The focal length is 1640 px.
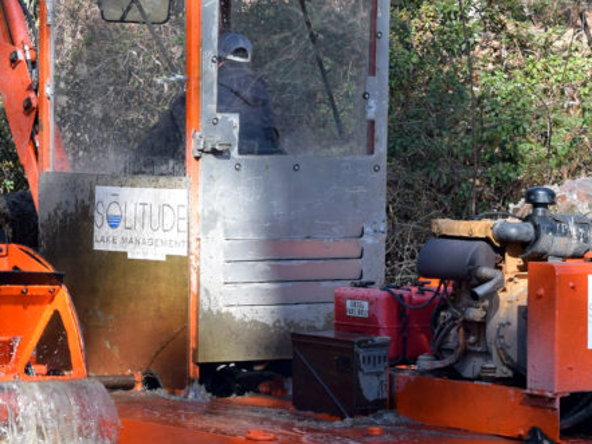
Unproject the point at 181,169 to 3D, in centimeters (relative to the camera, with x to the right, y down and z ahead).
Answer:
(-60, -28, 863)

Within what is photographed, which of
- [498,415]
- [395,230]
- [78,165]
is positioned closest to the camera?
[498,415]

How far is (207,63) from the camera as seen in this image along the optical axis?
838cm

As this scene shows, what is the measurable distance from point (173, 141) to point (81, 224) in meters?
0.77

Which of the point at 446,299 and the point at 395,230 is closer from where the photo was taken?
the point at 446,299

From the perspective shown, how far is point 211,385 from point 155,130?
1411 mm

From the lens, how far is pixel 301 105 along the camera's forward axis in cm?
872

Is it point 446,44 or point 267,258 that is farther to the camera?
point 446,44

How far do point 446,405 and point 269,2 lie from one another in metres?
2.37

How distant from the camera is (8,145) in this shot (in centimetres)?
1666

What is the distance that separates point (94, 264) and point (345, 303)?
5.06ft

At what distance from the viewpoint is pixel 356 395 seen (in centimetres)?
791

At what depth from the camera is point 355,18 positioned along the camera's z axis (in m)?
8.88

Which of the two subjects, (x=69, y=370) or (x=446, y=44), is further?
(x=446, y=44)

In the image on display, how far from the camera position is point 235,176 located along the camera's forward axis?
8.43 meters

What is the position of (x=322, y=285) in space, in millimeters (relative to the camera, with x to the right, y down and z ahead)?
(142, 337, 8750)

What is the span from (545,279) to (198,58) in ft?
7.47

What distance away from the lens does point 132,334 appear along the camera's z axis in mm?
8816

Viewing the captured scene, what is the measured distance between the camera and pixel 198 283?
331 inches

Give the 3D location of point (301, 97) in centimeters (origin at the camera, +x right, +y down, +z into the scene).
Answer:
(3, -66, 872)

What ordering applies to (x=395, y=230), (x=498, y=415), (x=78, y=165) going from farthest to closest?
(x=395, y=230)
(x=78, y=165)
(x=498, y=415)

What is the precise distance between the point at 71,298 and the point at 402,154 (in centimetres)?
576

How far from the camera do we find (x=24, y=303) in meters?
8.41
